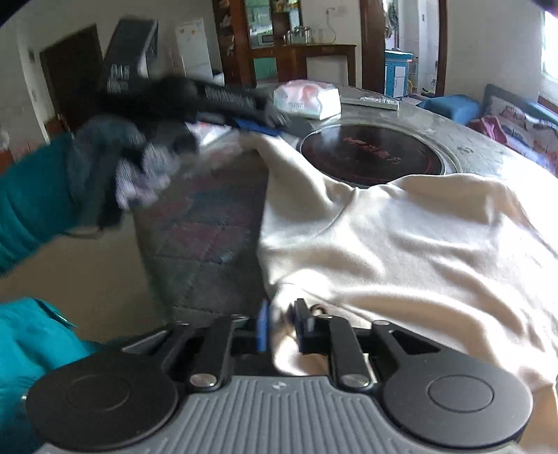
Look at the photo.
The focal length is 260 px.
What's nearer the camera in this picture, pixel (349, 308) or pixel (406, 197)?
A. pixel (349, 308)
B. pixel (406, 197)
A
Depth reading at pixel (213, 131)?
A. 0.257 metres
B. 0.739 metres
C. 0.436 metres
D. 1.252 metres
C
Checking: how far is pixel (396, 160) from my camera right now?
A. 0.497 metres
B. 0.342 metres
B
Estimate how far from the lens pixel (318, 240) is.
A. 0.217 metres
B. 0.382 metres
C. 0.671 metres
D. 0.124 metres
A
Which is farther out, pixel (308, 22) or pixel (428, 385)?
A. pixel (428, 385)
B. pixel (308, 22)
B
